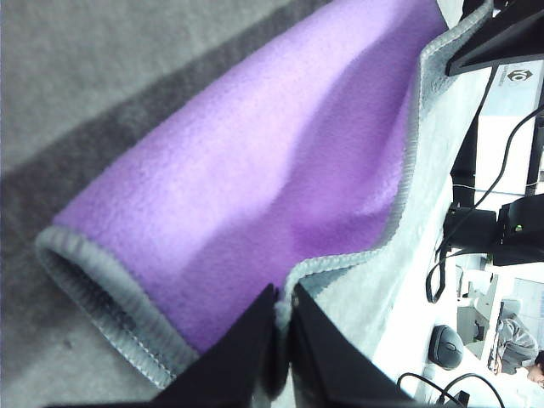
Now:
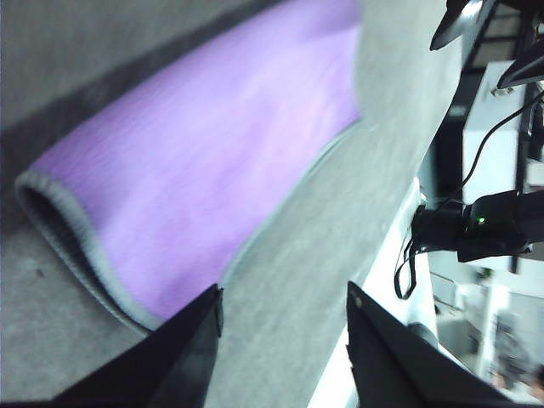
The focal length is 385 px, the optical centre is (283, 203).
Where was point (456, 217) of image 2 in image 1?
[490, 220]
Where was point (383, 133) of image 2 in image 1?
[424, 131]
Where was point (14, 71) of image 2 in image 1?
[31, 92]
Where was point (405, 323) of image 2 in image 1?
[430, 325]
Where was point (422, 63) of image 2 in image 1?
hidden
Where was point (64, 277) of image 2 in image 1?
[96, 344]
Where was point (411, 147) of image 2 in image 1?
[448, 143]
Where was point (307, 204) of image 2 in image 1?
hidden
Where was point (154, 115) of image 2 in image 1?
[208, 142]
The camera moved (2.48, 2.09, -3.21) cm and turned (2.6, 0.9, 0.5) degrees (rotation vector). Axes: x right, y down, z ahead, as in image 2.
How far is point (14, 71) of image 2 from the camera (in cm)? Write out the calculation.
Match in image 1: (31, 92)
Lens distortion: small
Without the rotation = (31, 92) rotated by (-2.6, -0.9, -0.5) degrees = (24, 112)
Shift in y = 112 - 71 = 41 px
Pixels from centre = 112 - 203 = -91 px
Depth = (focal length * move down - pixels from centre * move ahead) / shift = (385 * 2.09 - (-91) * (-3.21)) / 41 = (804.65 - 292.11) / 41 = 512.54 / 41 = 12.5 cm
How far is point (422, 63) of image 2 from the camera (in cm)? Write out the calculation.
Match in image 1: hidden, so can't triangulate
Depth by eye ~ 54.0 cm
